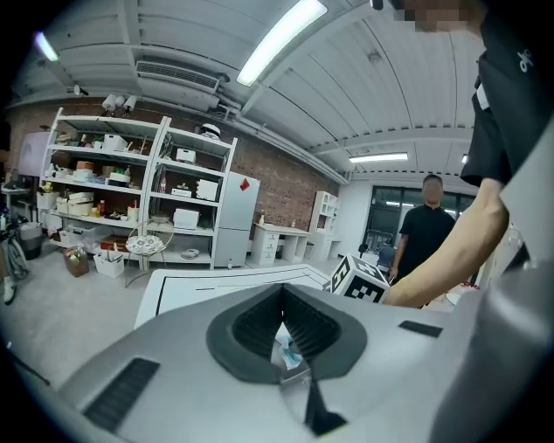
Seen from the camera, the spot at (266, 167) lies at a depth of 277 centimeters.
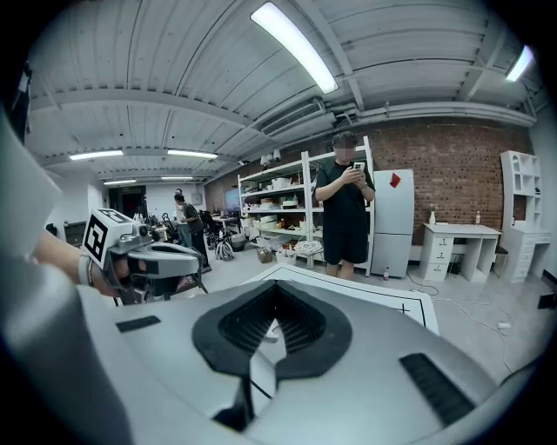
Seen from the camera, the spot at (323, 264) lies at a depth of 224 centimeters.
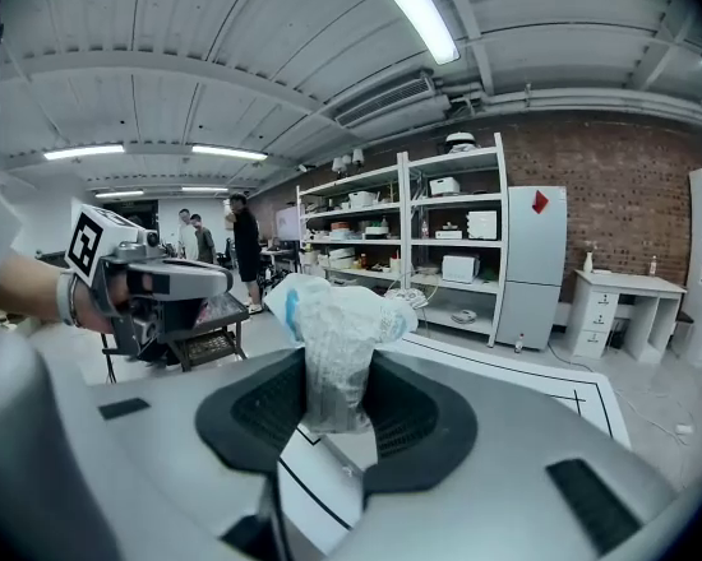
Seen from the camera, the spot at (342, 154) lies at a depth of 305 centimeters.
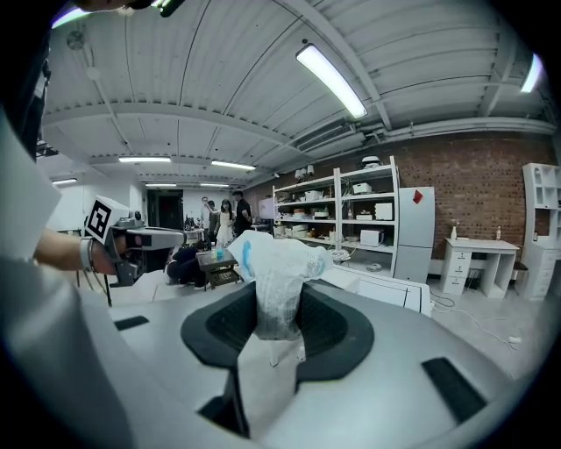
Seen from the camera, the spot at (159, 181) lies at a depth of 439 centimeters.
